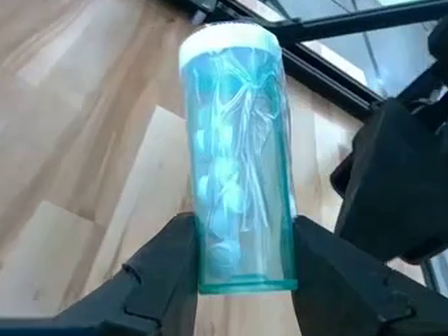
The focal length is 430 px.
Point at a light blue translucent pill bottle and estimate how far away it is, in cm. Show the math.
Pixel: (229, 53)
Endpoints: (228, 22), (252, 291)
Apparent size = √((252 − 228)² + (291 − 22)²) = 270 px
Physical size ≈ 6.7 cm
Distance from the camera = focal length × physical size ÷ apparent size = 430 × 6.7 ÷ 270 = 10.7 cm
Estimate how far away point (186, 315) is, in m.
0.076
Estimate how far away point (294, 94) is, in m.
0.545
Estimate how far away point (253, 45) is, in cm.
10.9
